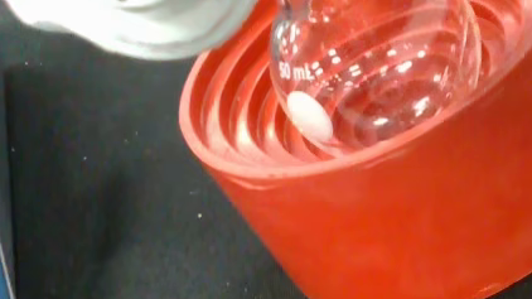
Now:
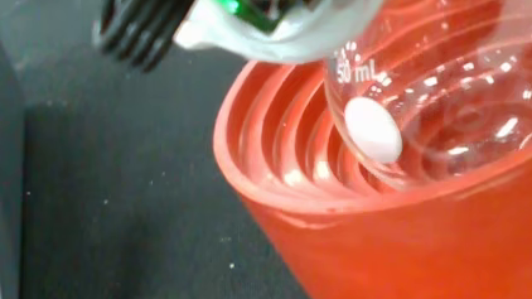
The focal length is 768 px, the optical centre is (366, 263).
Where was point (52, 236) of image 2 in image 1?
[38, 190]
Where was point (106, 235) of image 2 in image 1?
[87, 188]
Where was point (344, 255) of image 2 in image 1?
[285, 209]
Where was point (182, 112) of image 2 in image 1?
[150, 75]
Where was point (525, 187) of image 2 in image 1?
[416, 157]
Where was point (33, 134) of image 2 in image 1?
[12, 93]
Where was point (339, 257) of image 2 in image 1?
[281, 211]
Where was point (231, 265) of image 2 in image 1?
[199, 215]
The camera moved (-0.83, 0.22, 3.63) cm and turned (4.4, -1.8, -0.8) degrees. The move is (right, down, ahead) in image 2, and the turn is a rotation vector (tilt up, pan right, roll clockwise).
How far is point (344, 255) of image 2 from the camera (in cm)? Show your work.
In image 1: (285, 209)
Lens distortion: small
Without the rotation = (285, 209) rotated by (-4.4, 1.8, 0.8) degrees = (310, 267)
Disparity in x = 310 − 344 = -34 px
Pixels from centre = 310 − 366 = -56 px
Depth = (focal length × move right − pixels from centre × move ahead) / disparity = (768 × (-0.83) − (-56) × 3.63) / (-34) = (-637.44 − (-203.28)) / (-34) = -434.16 / (-34) = 12.8 cm
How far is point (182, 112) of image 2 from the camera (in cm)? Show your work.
In image 1: (150, 75)
Lens distortion: small
Without the rotation = (150, 75) rotated by (-4.4, 1.8, 0.8) degrees = (181, 135)
Disparity in y = 135 − 112 = 23 px
Pixels from centre = 135 − 263 = -128 px
Depth = (focal length × move down − pixels from centre × move ahead) / disparity = (768 × 0.22 − (-128) × 3.63) / 23 = (168.96 − (-464.64)) / 23 = 633.6 / 23 = 27.5 cm
